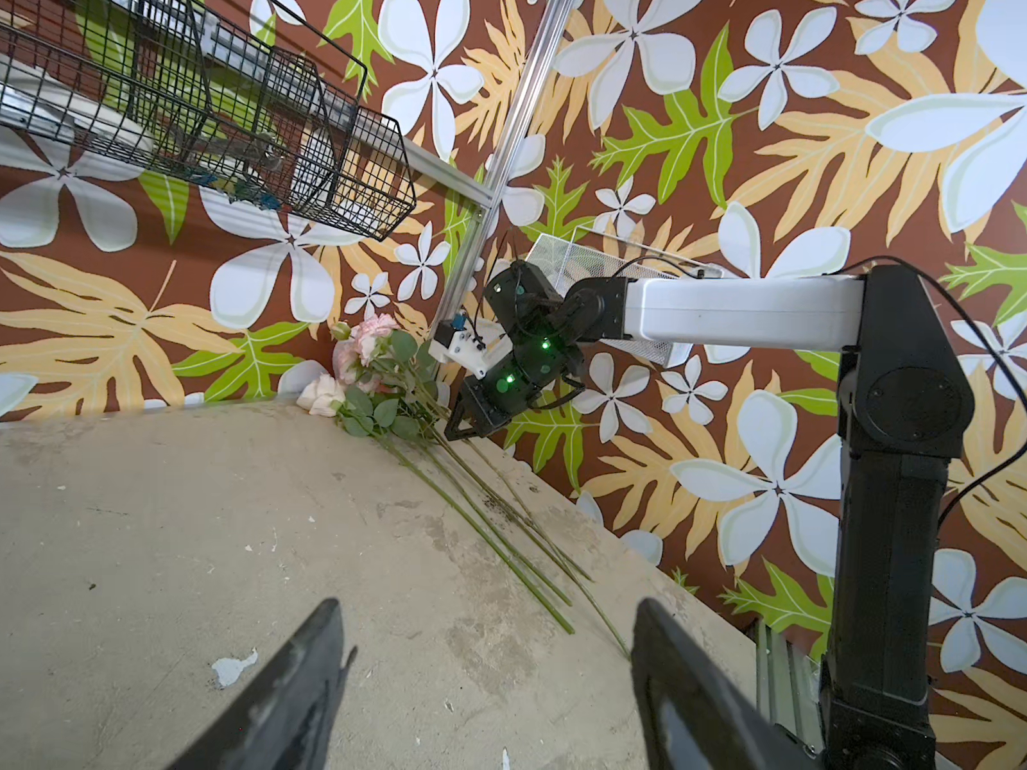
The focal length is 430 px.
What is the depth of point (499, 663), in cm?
40.9
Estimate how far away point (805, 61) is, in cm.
58.8
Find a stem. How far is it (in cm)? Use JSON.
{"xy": [383, 442], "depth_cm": 66.0}
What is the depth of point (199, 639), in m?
0.321
